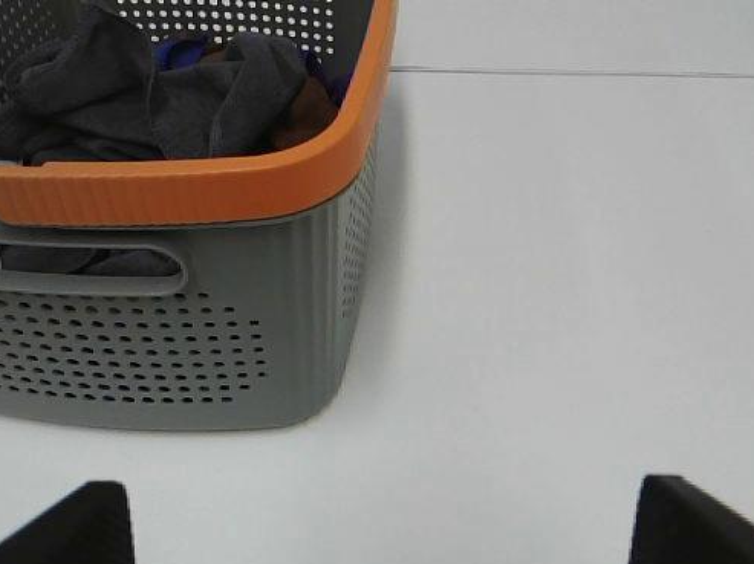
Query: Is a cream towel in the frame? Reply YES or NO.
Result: NO
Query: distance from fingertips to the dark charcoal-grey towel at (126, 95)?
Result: 42.3 cm
